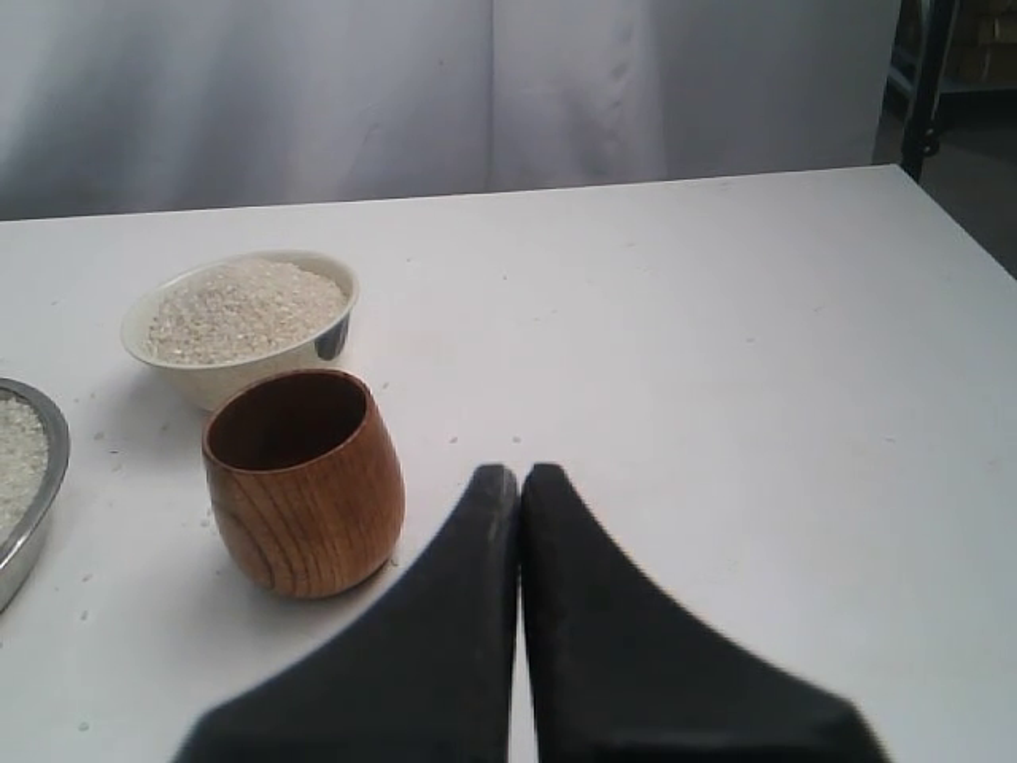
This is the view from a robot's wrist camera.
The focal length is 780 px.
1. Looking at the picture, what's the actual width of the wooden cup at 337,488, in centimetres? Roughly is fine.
7
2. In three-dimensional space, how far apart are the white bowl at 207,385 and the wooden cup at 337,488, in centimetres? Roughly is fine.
14
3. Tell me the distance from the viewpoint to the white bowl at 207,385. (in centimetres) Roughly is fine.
40
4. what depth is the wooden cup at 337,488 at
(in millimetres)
294
